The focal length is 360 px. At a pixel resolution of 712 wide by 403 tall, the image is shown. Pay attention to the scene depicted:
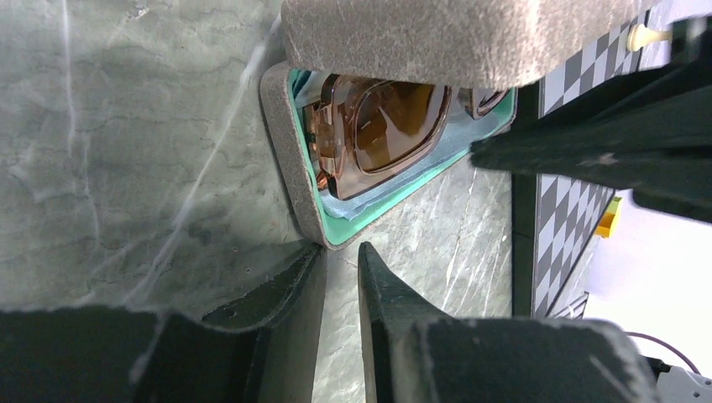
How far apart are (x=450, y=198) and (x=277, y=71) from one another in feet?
0.478

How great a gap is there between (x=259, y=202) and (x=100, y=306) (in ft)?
0.178

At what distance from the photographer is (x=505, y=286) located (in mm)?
339

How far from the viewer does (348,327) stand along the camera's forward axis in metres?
0.182

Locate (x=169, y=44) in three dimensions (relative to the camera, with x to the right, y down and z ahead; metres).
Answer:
(-0.049, -0.042, 0.094)

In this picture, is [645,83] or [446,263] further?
[446,263]

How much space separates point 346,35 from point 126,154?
64 mm

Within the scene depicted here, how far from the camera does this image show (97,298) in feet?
0.319

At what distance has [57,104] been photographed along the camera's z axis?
8.1 centimetres

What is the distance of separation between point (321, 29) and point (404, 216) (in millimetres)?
124

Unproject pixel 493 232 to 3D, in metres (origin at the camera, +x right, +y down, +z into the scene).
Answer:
(0.109, 0.023, 0.286)

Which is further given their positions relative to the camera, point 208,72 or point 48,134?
point 208,72

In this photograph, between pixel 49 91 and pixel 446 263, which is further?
pixel 446 263

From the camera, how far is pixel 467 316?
0.292 meters

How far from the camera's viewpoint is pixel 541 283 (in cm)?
35.7

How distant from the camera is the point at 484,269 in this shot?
0.965 feet

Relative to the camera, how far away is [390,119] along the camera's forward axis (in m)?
0.134

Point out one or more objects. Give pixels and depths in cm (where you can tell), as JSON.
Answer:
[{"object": "open glasses case", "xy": [289, 168]}, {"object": "pale blue cloth", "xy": [370, 194], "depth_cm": 14.1}]
